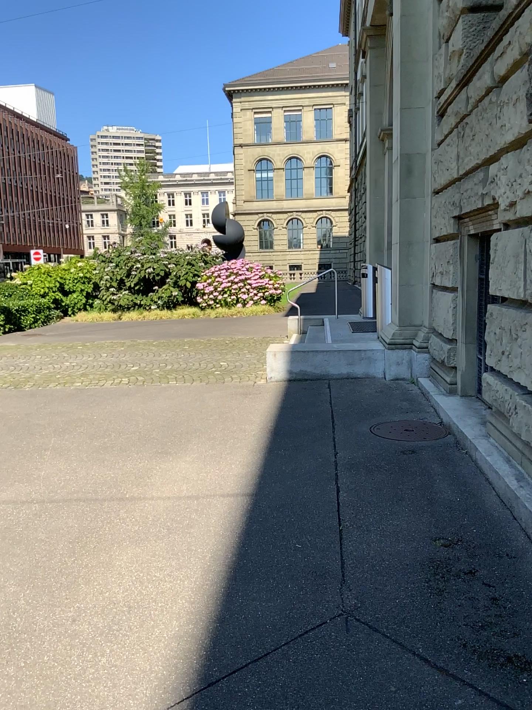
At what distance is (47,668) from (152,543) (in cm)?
101

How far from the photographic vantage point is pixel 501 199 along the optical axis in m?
4.00

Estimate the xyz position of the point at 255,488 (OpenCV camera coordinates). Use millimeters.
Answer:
(-67, 955, 4000)

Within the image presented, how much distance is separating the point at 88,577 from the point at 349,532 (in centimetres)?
139

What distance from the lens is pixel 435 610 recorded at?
2.52m

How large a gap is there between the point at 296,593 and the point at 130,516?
1323 mm

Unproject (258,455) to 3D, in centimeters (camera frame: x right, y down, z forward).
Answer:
(-6, 85, 468)

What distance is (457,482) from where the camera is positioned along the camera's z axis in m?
3.85

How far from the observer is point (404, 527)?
329 centimetres

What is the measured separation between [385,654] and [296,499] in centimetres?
154

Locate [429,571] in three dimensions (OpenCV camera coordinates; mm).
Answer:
(789, 1073, 2828)

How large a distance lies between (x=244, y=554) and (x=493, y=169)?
3.12m

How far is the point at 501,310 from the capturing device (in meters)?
4.10

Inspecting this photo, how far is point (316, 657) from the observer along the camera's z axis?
7.43 feet

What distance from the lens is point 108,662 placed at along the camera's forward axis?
2.29 metres

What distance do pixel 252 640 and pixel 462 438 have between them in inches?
105

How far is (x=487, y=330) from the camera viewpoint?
14.2 feet

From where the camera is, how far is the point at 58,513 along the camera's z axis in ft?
12.1
